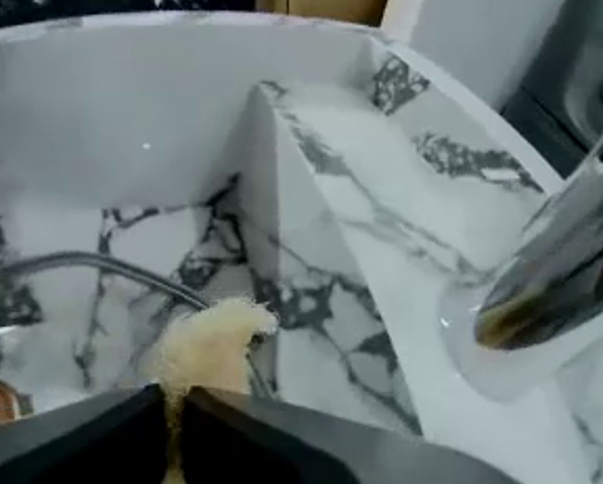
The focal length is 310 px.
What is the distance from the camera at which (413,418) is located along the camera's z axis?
100mm

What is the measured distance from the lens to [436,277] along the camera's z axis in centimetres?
13.7

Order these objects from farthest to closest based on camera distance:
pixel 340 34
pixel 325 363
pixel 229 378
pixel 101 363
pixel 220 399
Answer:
1. pixel 340 34
2. pixel 101 363
3. pixel 325 363
4. pixel 229 378
5. pixel 220 399

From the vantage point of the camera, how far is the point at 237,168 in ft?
0.890

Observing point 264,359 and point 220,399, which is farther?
point 264,359

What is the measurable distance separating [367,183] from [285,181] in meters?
0.047

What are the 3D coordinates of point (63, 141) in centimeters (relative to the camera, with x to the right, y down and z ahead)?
(-17.2, -7.9, 18.2)

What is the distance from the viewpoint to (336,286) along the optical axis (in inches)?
5.65

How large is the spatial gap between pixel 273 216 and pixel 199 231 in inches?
3.78

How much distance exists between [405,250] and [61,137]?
23.5cm

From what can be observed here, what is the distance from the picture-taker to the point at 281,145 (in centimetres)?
18.6

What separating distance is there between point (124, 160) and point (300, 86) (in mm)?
149

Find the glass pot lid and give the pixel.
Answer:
[47, 271]

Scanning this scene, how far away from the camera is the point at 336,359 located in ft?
0.469

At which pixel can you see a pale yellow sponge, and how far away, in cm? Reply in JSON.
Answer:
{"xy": [210, 346], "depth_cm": 12.2}

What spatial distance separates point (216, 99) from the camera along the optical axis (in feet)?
0.692

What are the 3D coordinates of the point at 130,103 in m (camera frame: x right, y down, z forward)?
(-0.112, -0.099, 0.185)

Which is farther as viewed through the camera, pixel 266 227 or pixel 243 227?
pixel 243 227

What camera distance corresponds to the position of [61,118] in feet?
0.551
